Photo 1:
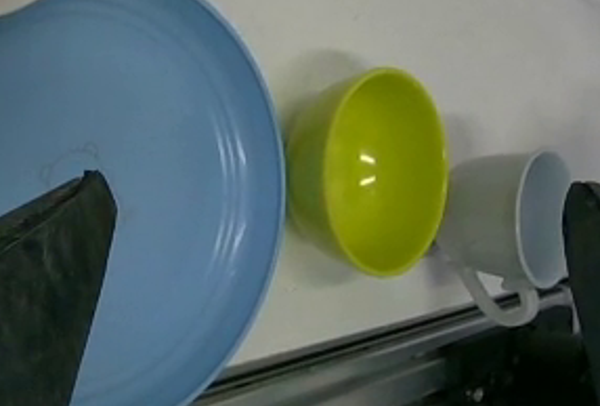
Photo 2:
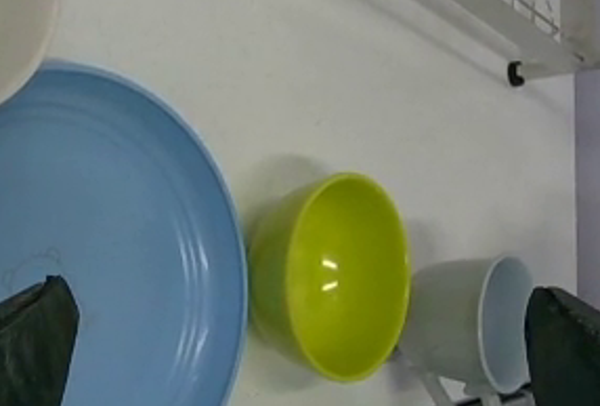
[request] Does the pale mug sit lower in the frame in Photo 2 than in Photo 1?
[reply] yes
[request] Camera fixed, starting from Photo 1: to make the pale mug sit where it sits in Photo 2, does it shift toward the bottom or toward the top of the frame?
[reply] toward the bottom
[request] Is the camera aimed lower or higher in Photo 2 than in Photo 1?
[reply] higher
